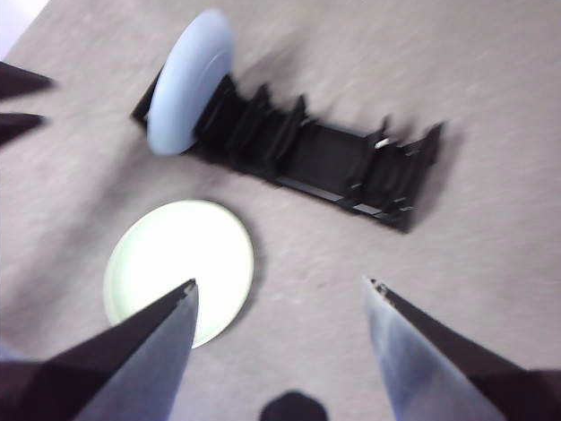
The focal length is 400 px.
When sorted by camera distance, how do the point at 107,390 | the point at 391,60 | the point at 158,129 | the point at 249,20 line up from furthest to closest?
the point at 249,20 → the point at 391,60 → the point at 158,129 → the point at 107,390

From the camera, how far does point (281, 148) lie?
542mm

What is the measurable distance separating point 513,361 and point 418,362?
403 millimetres

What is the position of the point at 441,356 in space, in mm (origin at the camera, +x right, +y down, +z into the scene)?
(34, 31, 85)

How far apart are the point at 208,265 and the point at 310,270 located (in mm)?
139

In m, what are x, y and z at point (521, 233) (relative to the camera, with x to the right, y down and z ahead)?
(0.276, 0.026, 0.461)

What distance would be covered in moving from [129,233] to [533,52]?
0.603m

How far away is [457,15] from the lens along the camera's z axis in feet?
1.963

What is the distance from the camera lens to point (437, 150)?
1.688 feet

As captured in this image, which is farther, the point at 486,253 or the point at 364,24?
the point at 364,24

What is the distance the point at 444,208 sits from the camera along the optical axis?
0.494 meters

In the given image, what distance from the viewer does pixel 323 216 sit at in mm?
529

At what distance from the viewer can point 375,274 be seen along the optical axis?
484mm

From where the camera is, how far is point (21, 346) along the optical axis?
55.7cm

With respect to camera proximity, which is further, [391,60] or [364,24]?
[364,24]

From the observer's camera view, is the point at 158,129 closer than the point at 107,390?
No

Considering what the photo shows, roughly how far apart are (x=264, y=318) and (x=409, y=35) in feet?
1.520

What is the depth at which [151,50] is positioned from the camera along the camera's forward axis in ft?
2.376

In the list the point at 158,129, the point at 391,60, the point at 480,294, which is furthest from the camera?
the point at 391,60

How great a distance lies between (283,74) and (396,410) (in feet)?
1.941

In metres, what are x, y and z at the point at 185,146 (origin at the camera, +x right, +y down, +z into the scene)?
(-0.131, -0.088, 0.558)

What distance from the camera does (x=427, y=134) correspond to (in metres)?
0.454

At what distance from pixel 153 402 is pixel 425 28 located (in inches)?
25.55
